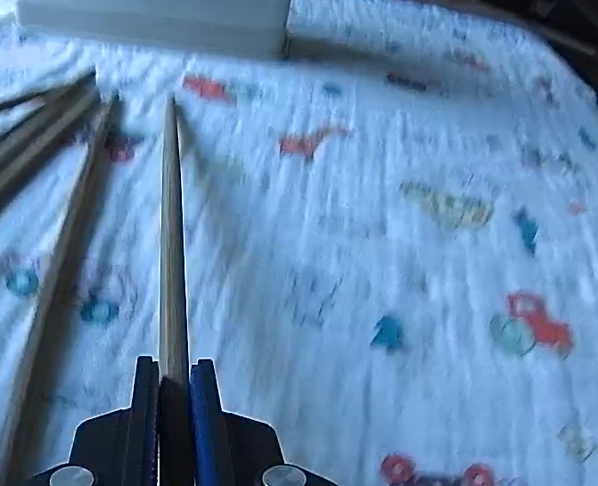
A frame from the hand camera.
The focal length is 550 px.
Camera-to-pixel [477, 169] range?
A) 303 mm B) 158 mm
A
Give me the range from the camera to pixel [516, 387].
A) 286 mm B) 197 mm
B
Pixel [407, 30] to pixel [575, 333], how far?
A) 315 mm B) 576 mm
A
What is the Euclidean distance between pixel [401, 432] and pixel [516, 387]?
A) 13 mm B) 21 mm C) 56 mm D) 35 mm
C
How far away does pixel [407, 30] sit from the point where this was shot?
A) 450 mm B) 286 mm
A
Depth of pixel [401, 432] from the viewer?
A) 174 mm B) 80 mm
A
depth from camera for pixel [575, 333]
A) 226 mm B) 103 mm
A
